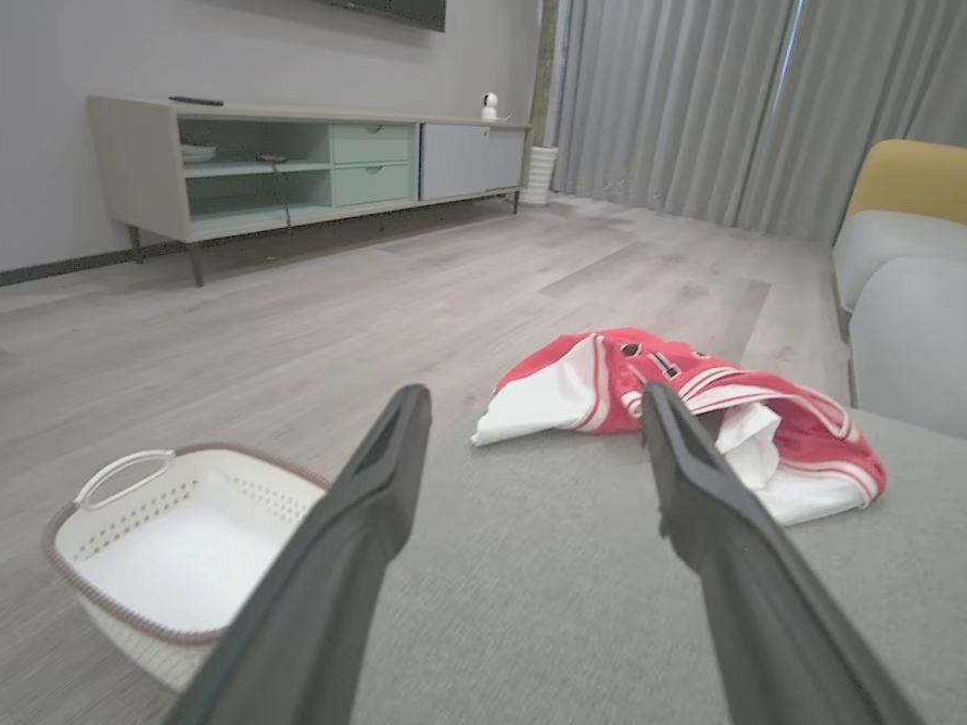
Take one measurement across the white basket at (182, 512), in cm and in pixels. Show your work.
Real span ≈ 25.0 cm
Edge pixels: (100, 628), (231, 445)
Span in pixels = √((231 - 100)² + (628 - 445)²) = 225 px
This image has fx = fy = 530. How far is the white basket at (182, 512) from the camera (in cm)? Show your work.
Depth = focal length × real span / span in pixels = 530 × 25.0 / 225 = 58.9 cm
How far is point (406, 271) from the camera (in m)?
1.959
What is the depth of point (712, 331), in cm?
173.3
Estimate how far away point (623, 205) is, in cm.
399.3
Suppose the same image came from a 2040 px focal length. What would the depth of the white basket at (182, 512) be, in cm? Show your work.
Depth = focal length × real span / span in pixels = 2040 × 25.0 / 225 = 226.7 cm
